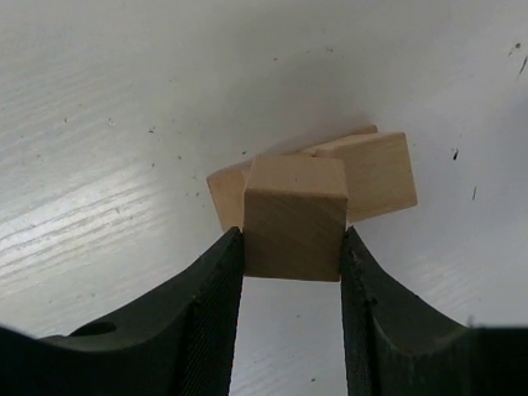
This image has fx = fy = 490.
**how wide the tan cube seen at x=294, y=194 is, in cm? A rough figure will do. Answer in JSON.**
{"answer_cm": 3}

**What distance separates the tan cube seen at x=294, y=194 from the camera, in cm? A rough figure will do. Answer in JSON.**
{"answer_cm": 14}

